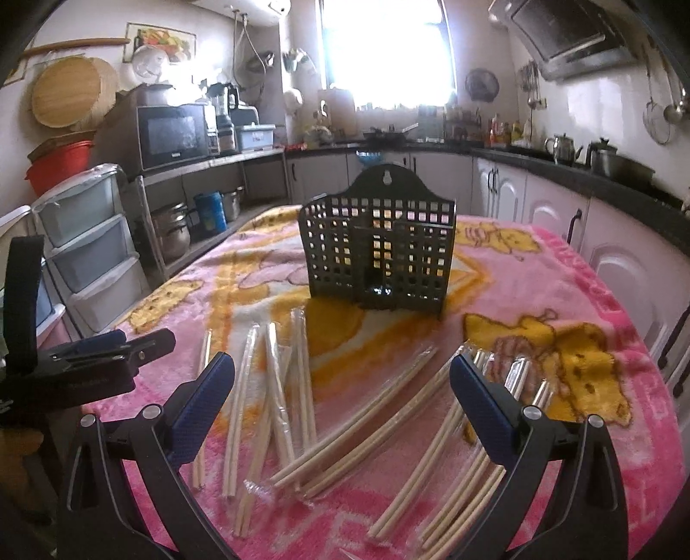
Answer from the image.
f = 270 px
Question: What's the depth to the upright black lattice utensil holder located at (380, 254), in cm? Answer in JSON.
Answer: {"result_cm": 29.0}

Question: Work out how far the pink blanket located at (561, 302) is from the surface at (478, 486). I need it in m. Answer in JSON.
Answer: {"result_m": 0.286}

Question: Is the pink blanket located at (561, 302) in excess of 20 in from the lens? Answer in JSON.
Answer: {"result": false}

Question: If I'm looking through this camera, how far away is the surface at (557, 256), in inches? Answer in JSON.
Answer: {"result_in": 15.5}

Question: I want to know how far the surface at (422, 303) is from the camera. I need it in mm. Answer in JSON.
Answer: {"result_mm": 292}

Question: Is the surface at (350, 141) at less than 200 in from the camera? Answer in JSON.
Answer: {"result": true}

